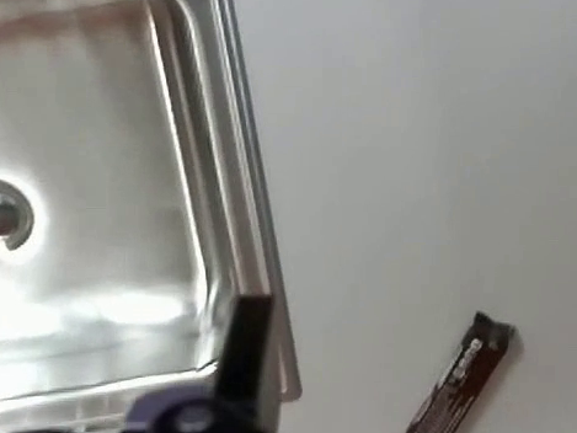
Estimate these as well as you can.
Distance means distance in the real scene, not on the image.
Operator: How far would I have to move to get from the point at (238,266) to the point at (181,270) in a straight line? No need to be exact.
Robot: The straight-line distance between the point at (238,266) and the point at (181,270) is 0.12 m.
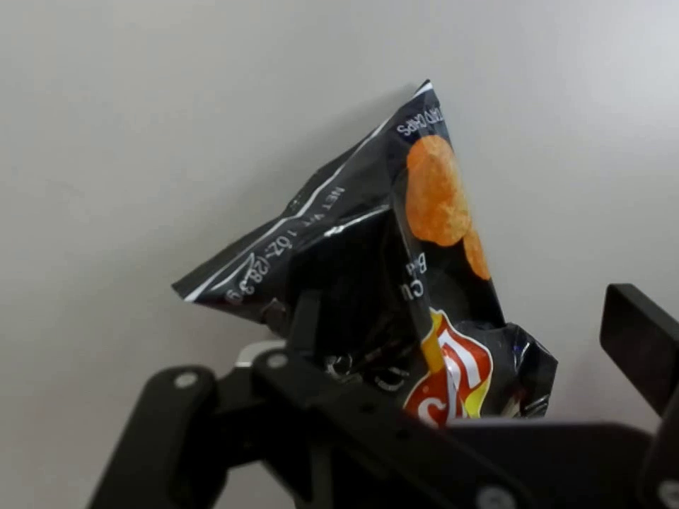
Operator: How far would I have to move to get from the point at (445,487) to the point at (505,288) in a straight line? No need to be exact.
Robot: The straight-line distance between the point at (445,487) and the point at (505,288) is 0.19 m.
